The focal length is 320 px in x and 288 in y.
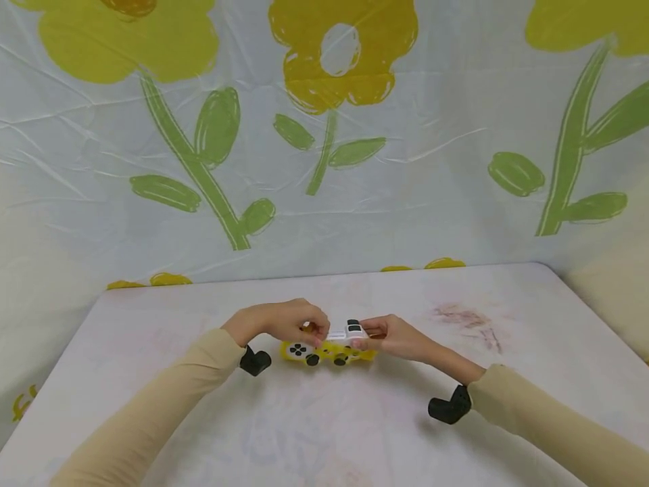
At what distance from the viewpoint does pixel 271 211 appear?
58.3 centimetres

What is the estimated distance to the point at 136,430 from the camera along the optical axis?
0.979 feet

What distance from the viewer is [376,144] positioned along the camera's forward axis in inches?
20.40

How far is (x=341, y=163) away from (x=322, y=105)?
0.106 meters

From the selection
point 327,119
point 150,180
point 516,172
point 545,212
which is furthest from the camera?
point 545,212

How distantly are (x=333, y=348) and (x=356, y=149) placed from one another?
350mm

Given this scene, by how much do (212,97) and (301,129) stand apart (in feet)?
0.458

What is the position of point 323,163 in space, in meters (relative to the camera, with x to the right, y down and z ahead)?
(-0.003, -0.146, 0.526)

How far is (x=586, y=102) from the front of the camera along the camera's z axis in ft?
1.621

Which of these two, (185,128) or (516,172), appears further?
(516,172)

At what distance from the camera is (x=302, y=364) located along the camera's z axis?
550mm

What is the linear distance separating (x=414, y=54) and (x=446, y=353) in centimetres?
44.3

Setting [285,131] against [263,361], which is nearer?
[263,361]

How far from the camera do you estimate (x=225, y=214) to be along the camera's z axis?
0.593 m

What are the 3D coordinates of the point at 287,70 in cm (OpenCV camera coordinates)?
(-5.1, -26.0, 42.9)

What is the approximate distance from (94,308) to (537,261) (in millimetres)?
981

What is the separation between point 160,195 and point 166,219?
0.063 meters

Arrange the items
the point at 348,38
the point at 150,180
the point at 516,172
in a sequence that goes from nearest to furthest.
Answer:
1. the point at 348,38
2. the point at 150,180
3. the point at 516,172

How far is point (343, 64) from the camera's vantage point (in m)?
0.428

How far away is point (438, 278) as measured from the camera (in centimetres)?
72.0

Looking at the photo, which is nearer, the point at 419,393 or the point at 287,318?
the point at 287,318

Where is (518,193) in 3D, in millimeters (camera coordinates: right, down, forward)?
(351, -101, 606)

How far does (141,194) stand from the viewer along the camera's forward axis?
1.769 ft
